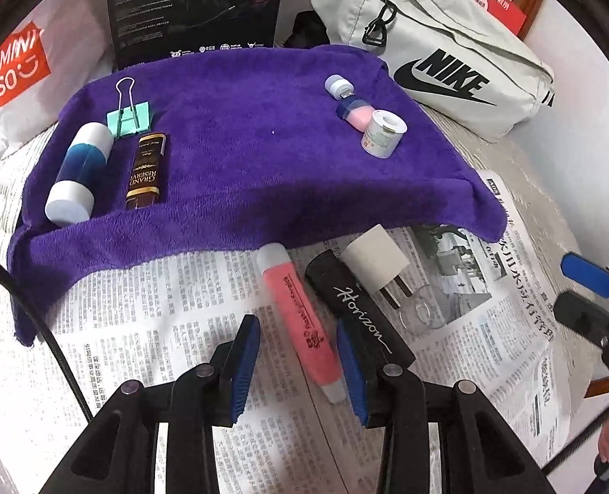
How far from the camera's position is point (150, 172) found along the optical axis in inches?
5.49

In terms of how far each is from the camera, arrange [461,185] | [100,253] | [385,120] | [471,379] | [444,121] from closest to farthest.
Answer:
[100,253]
[471,379]
[461,185]
[385,120]
[444,121]

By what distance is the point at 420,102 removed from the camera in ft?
0.931

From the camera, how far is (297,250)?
149 millimetres

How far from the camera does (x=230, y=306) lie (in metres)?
0.128

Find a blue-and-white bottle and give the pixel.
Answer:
[79, 173]

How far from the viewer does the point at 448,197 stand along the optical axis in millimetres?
155

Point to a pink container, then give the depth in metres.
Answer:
(356,113), 0.195 metres

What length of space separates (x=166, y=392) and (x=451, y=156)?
23.4 cm

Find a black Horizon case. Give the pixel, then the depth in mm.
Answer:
(358, 310), 127 mm

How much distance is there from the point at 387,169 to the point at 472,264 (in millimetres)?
104

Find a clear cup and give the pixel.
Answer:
(422, 312)

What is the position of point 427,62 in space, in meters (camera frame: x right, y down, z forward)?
(0.148, -0.222, 0.217)

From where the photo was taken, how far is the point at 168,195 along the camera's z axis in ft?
0.475

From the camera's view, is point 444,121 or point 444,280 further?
point 444,121

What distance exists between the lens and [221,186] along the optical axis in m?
0.154

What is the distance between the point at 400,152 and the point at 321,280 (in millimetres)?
147

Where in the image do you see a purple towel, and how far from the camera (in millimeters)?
(240,169), 163 millimeters

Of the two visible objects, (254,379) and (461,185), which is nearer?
(254,379)

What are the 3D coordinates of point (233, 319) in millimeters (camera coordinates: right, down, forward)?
(-37, 38, 124)

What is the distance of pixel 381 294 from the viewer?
146mm

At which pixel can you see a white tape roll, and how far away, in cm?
(384, 134), 17.4 cm

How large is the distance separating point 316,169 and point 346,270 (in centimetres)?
8.0
